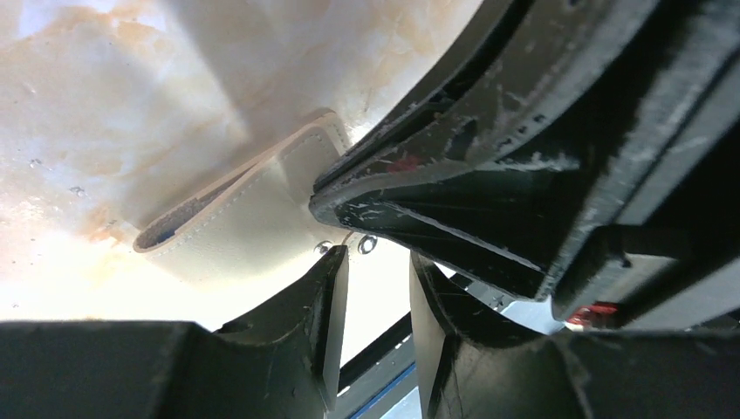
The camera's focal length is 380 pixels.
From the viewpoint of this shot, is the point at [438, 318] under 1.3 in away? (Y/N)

N

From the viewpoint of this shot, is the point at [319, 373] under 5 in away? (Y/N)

Y

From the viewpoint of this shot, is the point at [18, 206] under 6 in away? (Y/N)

Y

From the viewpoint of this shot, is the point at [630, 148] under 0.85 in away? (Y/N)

N

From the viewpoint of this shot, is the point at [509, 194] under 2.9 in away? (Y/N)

N

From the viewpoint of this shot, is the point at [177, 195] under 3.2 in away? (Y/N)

N

